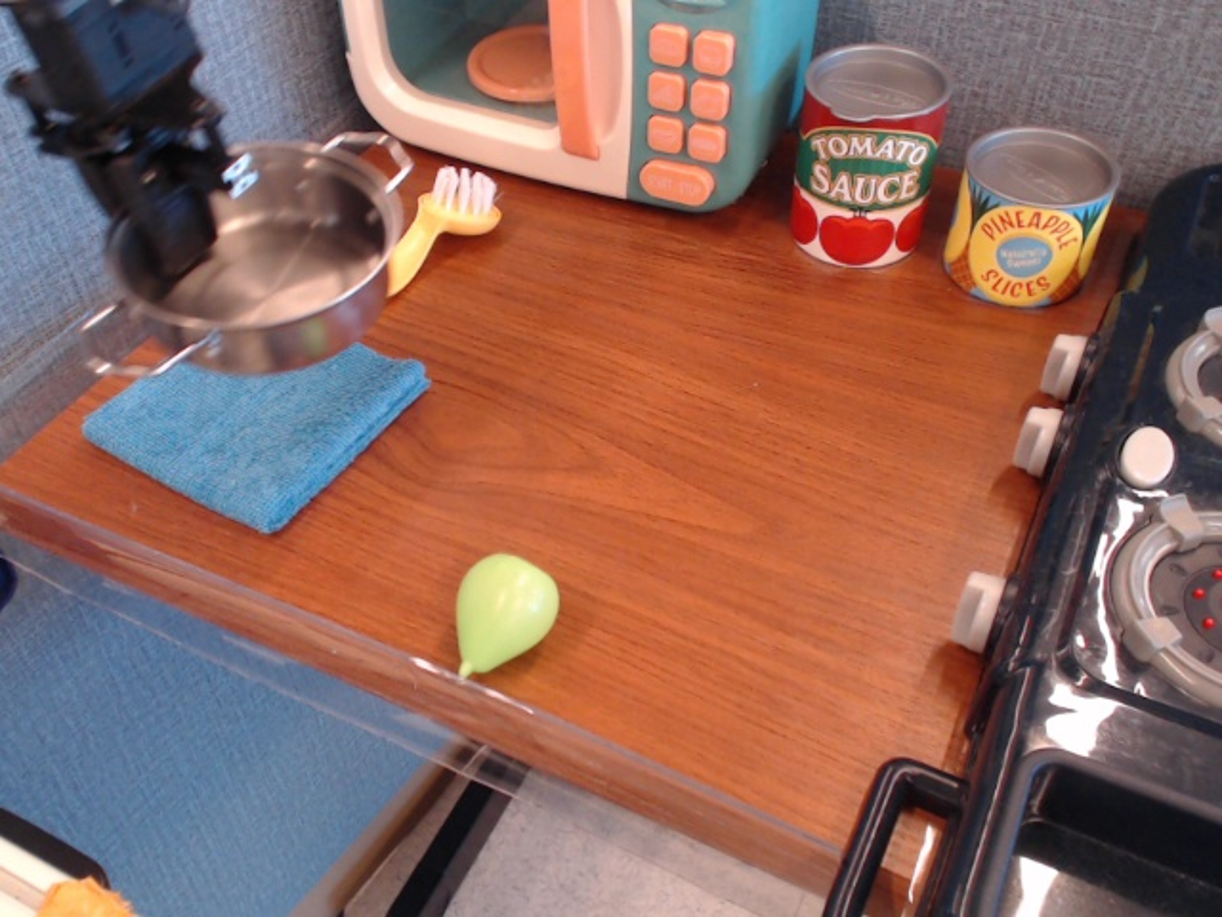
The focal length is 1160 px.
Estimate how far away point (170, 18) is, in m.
0.39
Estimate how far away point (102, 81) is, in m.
0.38
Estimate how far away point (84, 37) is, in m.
0.37
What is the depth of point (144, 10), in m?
0.38
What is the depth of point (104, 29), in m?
0.37
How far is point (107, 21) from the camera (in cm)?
37.3
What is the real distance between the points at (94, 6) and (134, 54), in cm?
2.0
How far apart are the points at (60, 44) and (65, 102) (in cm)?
2.6
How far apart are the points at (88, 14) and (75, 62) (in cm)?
1.6
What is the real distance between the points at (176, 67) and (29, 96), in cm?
5.5
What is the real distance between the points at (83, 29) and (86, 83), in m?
0.02
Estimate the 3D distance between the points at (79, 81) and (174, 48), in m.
0.04
